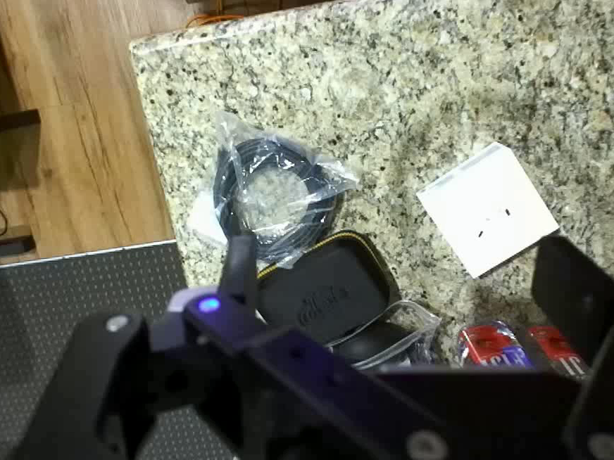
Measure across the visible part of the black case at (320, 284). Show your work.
Actual size ≈ 9.9 cm
Edges: (304, 255), (349, 334)
Size in pixels = √((349 − 304)² + (334 − 255)²) = 91 px
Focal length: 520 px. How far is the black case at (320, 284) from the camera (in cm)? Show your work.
Distance from the camera = focal length × actual size ÷ size in pixels = 520 × 9.9 ÷ 91 = 56.6 cm
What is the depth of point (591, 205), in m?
0.56
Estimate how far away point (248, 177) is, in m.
0.53
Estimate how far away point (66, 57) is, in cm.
140.2
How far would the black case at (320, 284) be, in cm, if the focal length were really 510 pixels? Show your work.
Distance from the camera = focal length × actual size ÷ size in pixels = 510 × 9.9 ÷ 91 = 55.5 cm
